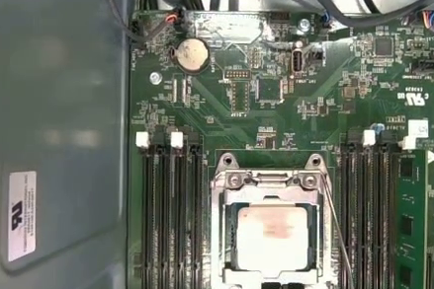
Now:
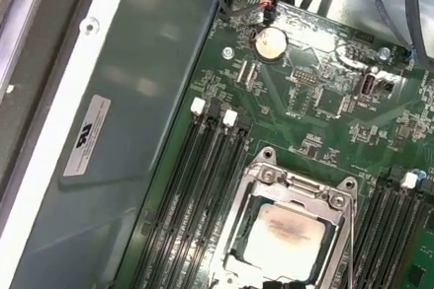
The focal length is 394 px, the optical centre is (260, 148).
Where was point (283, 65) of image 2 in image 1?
[212, 71]
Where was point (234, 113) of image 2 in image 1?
[180, 134]
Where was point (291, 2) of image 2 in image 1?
[199, 7]
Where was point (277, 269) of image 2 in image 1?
[275, 266]
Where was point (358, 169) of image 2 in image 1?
[319, 143]
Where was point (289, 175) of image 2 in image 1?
[254, 173]
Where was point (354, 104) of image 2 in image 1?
[292, 83]
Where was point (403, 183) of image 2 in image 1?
[364, 143]
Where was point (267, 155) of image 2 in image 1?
[227, 161]
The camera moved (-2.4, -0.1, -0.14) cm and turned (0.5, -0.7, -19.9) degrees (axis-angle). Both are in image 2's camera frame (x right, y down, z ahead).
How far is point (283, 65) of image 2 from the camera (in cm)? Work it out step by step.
Match in image 1: (212, 71)
Lens distortion: small
Corrected for the turn = (212, 71) rotated by (-0.5, 0.7, 19.9) degrees = (245, 64)
Shift in x = 245 − 283 = -38 px
Pixels from centre = 245 − 260 = -15 px
Depth = (focal length × move right − pixels from centre × move ahead) / shift = (394 × (-2.4) − (-15) × (-0.14)) / (-38) = (-945.6 − 2.1) / (-38) = -947.7 / (-38) = 24.9 cm
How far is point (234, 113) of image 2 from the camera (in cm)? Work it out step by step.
Match in image 1: (180, 134)
Lens distortion: small
Corrected for the turn = (180, 134) rotated by (-0.5, 0.7, 19.9) degrees = (194, 112)
Shift in x = 194 − 234 = -40 px
Pixels from centre = 194 − 260 = -66 px
Depth = (focal length × move right − pixels from centre × move ahead) / shift = (394 × (-2.4) − (-66) × (-0.14)) / (-40) = (-945.6 − 9.24) / (-40) = -954.84 / (-40) = 23.9 cm
